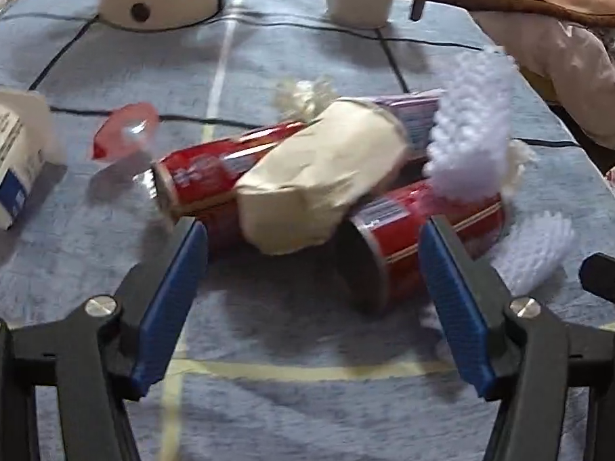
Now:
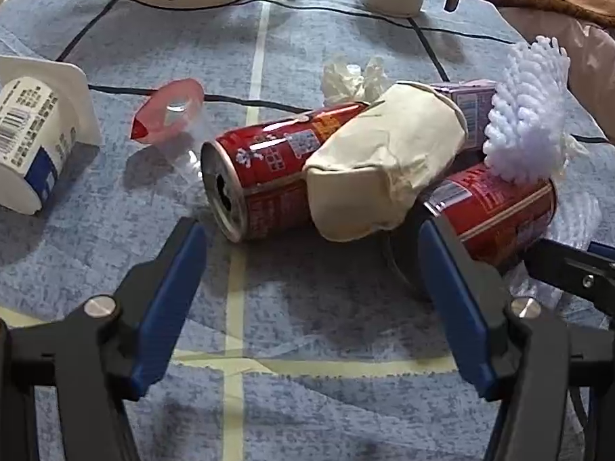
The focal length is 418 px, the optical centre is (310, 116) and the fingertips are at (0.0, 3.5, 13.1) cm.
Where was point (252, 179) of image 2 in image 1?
[190, 197]
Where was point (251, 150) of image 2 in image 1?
[190, 170]
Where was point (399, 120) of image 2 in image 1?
[329, 139]
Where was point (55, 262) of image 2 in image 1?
[24, 271]
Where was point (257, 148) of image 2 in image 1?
[196, 168]
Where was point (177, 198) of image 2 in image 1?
[134, 213]
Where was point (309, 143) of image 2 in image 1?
[245, 162]
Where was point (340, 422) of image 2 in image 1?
[272, 422]
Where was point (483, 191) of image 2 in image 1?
[422, 209]
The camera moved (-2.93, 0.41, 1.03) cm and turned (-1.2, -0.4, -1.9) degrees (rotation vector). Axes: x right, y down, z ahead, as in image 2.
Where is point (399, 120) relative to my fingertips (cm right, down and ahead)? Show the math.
Same point in image 1: (329, 139)
Lens distortion: small
Corrected for the turn = (329, 139) rotated by (1.2, 0.4, 1.9) degrees = (331, 131)
Shift in x = 331 − 399 = -68 px
Pixels from centre = 331 − 310 = 21 px
Depth = (focal length × move right − pixels from centre × move ahead) ÷ shift = (418 × (-2.93) − 21 × 1.03) ÷ (-68) = (-1224.74 − 21.63) ÷ (-68) = -1246.37 ÷ (-68) = 18.3 cm
Right of the camera = (x − centre x) × depth ÷ focal length = (399 − 310) × 18.3 ÷ 418 = 3.9 cm
Down from the camera = (y − centre y) × depth ÷ focal length = (120 − 116) × 18.3 ÷ 418 = 0.2 cm
From the fingertips = (right, down, depth) − fingertips = (3.9, 0.2, 18.3) − (0.0, 3.5, 13.1) = (3.9, -3.3, 5.2) cm
If I closed now, would that point be between the fingertips? no
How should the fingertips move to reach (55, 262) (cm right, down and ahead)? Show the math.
Same point in image 1: (24, 271)
Lens distortion: too large to triangulate
Depth by eye ≈ 15.5 cm
Right of the camera ≈ -11.5 cm
Down from the camera ≈ 6.6 cm
From the fingertips = (right, down, depth) − fingertips = (-11.5, 6.6, 15.5) − (0.0, 3.5, 13.1) = (-11.5, 3.1, 2.4) cm
If I closed now, would that point be between the fingertips? no
